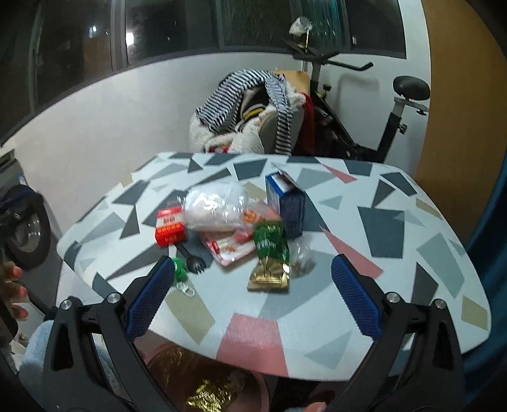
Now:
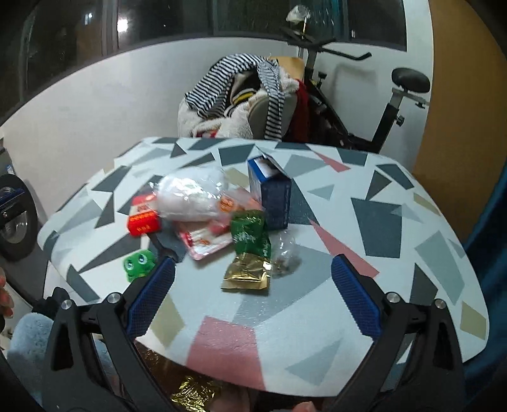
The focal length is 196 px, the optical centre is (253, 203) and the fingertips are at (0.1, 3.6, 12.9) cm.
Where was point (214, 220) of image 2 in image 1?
[238, 229]
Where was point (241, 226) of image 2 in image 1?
[263, 234]
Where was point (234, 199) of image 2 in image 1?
[256, 211]
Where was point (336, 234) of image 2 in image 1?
[344, 239]
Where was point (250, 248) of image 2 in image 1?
[271, 253]
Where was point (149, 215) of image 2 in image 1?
[176, 227]
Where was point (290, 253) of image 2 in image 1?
[306, 257]
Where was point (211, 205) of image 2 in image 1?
[236, 217]
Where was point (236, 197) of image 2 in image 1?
[257, 209]
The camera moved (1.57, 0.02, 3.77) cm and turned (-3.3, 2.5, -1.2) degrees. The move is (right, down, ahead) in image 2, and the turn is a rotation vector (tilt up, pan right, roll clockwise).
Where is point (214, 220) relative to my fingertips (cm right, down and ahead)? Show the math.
In image 1: (238, 229)
Lens distortion: small
Without the rotation = (238, 229) rotated by (3.3, -2.5, 1.2) degrees = (229, 217)
Parallax in x = 229 - 214 = 15 px
Pixels from centre = 229 - 253 = -24 px
Depth = (focal length * move right - pixels from centre * move ahead) / parallax = (196 * 1.57 - (-24) * 3.77) / 15 = (307.72 - (-90.48)) / 15 = 398.2 / 15 = 26.5 cm
Right of the camera = (x - centre x) * depth / focal length = (214 - 253) * 26.5 / 196 = -5.3 cm
Down from the camera = (y - centre y) * depth / focal length = (220 - 203) * 26.5 / 196 = 2.3 cm
Offset = (right, down, depth) - fingertips = (-5.3, 2.3, 26.5) - (0.1, 3.6, 12.9) = (-5.4, -1.3, 13.6) cm
Would the fingertips close on that exact spot? no
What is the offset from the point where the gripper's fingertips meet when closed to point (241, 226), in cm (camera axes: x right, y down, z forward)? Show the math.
In image 1: (263, 234)
Lens distortion: small
Without the rotation = (263, 234) rotated by (3.3, -2.5, 1.2) degrees = (254, 223)
Parallax in x = 254 - 241 = 13 px
Pixels from centre = 254 - 253 = 1 px
Depth = (focal length * move right - pixels from centre * move ahead) / parallax = (196 * 1.57 - 1 * 3.77) / 13 = (307.72 - 3.77) / 13 = 303.95 / 13 = 23.4 cm
Right of the camera = (x - centre x) * depth / focal length = (241 - 253) * 23.4 / 196 = -1.4 cm
Down from the camera = (y - centre y) * depth / focal length = (226 - 203) * 23.4 / 196 = 2.7 cm
Offset = (right, down, depth) - fingertips = (-1.4, 2.7, 23.4) - (0.1, 3.6, 12.9) = (-1.5, -0.9, 10.5) cm
Would the fingertips close on that exact spot? no
